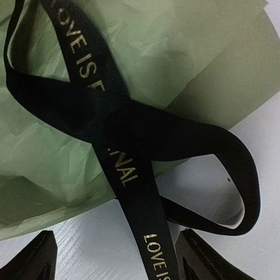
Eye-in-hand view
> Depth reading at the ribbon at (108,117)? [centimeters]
9.4 centimeters
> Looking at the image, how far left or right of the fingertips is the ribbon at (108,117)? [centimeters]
left by 0.6 centimeters
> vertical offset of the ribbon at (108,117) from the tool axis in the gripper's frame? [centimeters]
up by 5.6 centimeters
